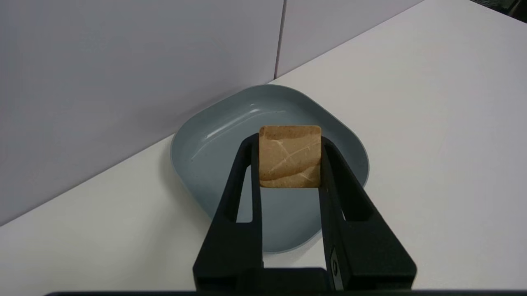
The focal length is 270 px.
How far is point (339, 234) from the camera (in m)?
0.074
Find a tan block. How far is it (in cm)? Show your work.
Pixel: (290, 158)
Endpoints: (258, 157), (321, 157)
Size in pixels = 321 - 258 = 63 px
Actual size: about 2.6 cm
Depth = focal length * actual size / size in pixels = 270 * 2.6 / 63 = 11.1 cm
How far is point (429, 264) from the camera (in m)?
0.187
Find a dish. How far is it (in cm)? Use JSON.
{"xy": [222, 164], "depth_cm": 22.0}
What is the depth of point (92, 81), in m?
0.171
